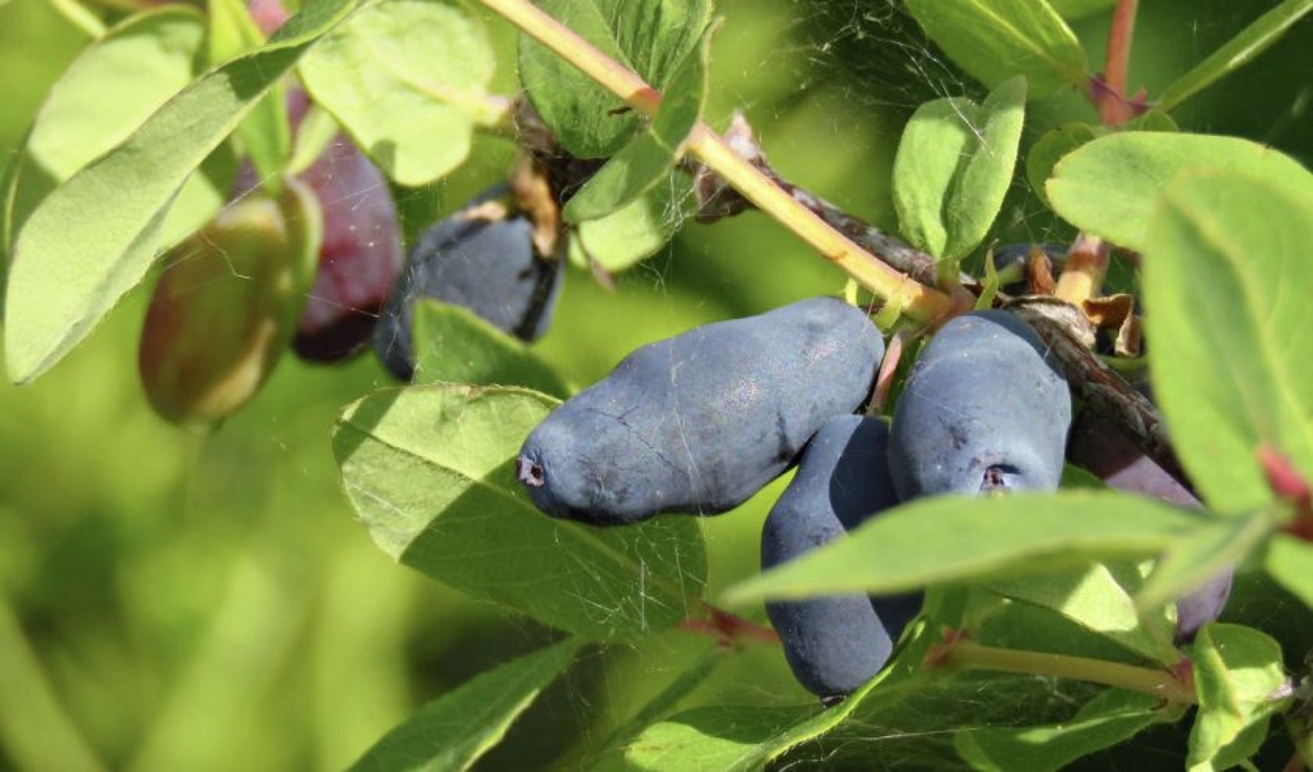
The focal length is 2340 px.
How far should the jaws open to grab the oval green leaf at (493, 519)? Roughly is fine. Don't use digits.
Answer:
Thirteen millimetres.
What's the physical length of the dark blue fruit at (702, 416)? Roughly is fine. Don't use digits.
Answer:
Twenty-one millimetres.
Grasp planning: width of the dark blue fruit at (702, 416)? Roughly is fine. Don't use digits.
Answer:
Nine millimetres.
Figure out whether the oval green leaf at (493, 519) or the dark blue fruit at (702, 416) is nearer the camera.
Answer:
The dark blue fruit.
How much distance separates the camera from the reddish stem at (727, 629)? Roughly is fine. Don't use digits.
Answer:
One hundred fifty-five millimetres.
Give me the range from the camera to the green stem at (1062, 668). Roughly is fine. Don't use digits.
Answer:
One hundred forty millimetres.
